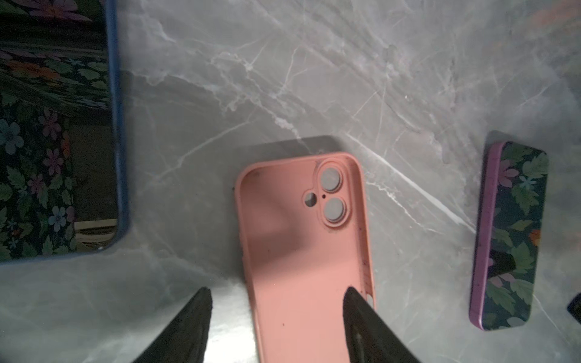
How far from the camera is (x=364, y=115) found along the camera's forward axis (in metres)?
0.129

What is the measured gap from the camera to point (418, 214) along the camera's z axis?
0.479ft

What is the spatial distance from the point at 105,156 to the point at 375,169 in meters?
0.143

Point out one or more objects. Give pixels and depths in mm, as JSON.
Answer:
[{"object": "pink case", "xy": [302, 251], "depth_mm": 112}, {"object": "blue-rimmed phone", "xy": [57, 132], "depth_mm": 78}]

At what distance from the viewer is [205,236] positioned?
0.100 meters

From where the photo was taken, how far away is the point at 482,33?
0.164 meters

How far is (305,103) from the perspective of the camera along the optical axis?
0.116 metres

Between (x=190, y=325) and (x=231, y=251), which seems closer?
(x=190, y=325)

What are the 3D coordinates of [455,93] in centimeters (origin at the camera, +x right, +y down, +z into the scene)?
(13.6, -6.6, 15.5)

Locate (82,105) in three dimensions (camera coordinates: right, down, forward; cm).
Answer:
(-7.7, -2.9, 8.0)

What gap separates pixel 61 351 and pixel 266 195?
103 mm

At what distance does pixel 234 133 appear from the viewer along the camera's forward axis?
0.104m

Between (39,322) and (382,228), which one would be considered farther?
(382,228)

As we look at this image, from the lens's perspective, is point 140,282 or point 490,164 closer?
point 140,282

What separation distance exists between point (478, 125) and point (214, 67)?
0.675ft

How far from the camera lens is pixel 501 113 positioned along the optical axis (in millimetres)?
174

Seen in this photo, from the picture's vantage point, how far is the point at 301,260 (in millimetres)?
112

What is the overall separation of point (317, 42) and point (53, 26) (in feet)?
0.385
